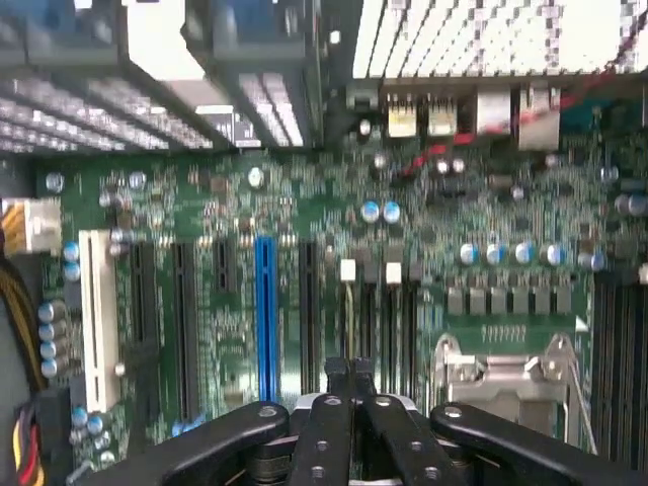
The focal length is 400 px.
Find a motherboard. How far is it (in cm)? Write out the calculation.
Pixel: (208, 280)
Edge pixels: (42, 304), (593, 284)
Apparent size = sqrt((593 - 42)^2 + (304 - 284)^2) = 551 px
Actual size: about 27.1 cm
Depth = focal length * actual size / apparent size = 400 * 27.1 / 551 = 19.7 cm
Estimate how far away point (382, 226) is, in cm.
19.4
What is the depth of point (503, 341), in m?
0.20
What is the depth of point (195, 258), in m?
0.20
